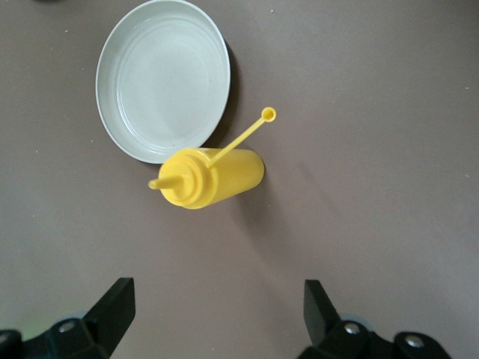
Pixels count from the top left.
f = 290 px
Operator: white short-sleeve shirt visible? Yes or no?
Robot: No
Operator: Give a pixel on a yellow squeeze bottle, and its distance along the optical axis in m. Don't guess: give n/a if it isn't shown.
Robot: (x=233, y=173), 0.254 meters
